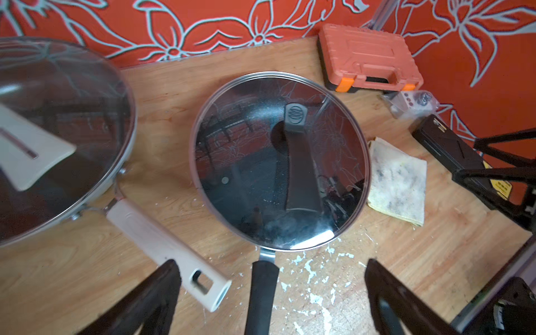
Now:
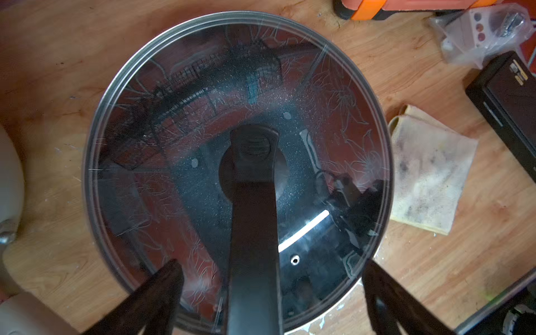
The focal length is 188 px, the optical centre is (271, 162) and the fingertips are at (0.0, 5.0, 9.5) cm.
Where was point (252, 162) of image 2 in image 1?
[293, 122]
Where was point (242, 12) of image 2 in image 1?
[280, 73]
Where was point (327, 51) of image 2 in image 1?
[329, 97]
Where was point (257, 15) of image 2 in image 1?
[288, 74]
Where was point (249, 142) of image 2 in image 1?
[292, 111]
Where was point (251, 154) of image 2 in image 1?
[292, 118]
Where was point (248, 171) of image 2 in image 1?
[291, 127]
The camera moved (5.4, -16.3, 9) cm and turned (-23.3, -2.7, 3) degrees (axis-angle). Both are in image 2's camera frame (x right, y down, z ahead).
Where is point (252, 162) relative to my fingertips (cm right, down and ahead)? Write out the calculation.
In image 1: (293, 122)
Lens distortion: small
Without the rotation = (293, 122) rotated by (23.3, 2.7, -3) degrees = (303, 26)
Parallax in y = 26 - 162 = -136 px
Pixels from centre = 26 - 162 = -136 px
Depth = (focal length · move down - pixels from centre · move ahead) / parallax = (188 · (-16.3) - (-136) · 9) / (-136) = (-3064.4 - (-1224)) / (-136) = -1840.4 / (-136) = 13.5 cm
Right of the camera = (x - centre x) · depth / focal length = (252 - 271) · 13.5 / 188 = -1.4 cm
Down from the camera = (y - centre y) · depth / focal length = (162 - 162) · 13.5 / 188 = 0.0 cm
Offset = (right, down, depth) - fingertips = (-1.4, 0.0, 13.5) - (0.0, 5.0, 9.5) = (-1.4, -5.0, 4.0) cm
If I closed now, would that point be between the fingertips? no
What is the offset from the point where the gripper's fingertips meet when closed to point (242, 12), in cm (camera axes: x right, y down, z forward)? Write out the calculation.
In image 1: (280, 73)
Lens distortion: small, but non-square pixels can throw off triangulation
Estimated depth ≈ 17.2 cm
Right of the camera ≈ -2.7 cm
Down from the camera ≈ -12.8 cm
Offset = (right, down, depth) - fingertips = (-2.7, -12.8, 17.2) - (0.0, 5.0, 9.5) = (-2.7, -17.8, 7.7) cm
If I closed now, would that point be between the fingertips? no
